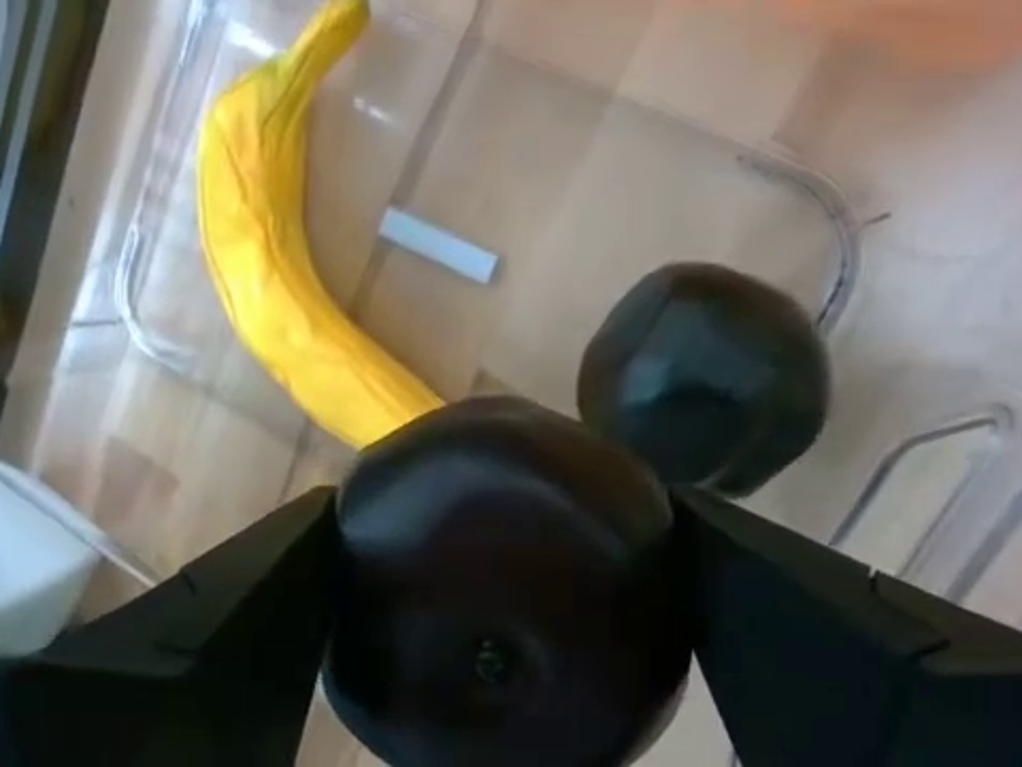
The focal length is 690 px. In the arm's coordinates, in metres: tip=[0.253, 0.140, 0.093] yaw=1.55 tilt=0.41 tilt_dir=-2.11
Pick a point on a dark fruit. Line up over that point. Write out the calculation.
Dark fruit: pixel (499, 576)
Going straight down, the gripper lands at: (505, 509)
Error right in the image ~ 0.006 m
Error up in the image ~ 0.000 m
Image right, in the arm's axes = (cos(yaw), sin(yaw)) = (cos(1.55), sin(1.55)) = (0.021, 1.000)
Image up, in the arm's axes = (-sin(yaw), cos(yaw)) = (-1.000, 0.021)
Move = error right * image right + error up * image up = 0.006 * (0.021, 1.000) + 0.000 * (-1.000, 0.021) = (0.000, 0.006) m
Target = tip + move = (0.253, 0.140) + (0.000, 0.006) = (0.253, 0.146) m
Distance to move = sqrt(0.000**2 + 0.006**2) = 0.006 m
Lined up already (within 0.02 m)? 0.006 < 0.02, so yes
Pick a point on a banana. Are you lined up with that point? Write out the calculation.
Banana: pixel (277, 254)
Going straight down, the gripper lands at: (505, 509)
Error right in the image ~ -0.090 m
Error up in the image ~ 0.044 m
Image right, in the arm's axes = (cos(yaw), sin(yaw)) = (cos(1.55), sin(1.55)) = (0.021, 1.000)
Image up, in the arm's axes = (-sin(yaw), cos(yaw)) = (-1.000, 0.021)
Move = error right * image right + error up * image up = -0.090 * (0.021, 1.000) + 0.044 * (-1.000, 0.021) = (-0.046, -0.089) m
Target = tip + move = (0.253, 0.140) + (-0.046, -0.089) = (0.207, 0.051) m
Distance to move = sqrt((-0.046)**2 + (-0.089)**2) = 0.100 m
Lined up (within 0.02 m)? 0.100 >= 0.02, so no
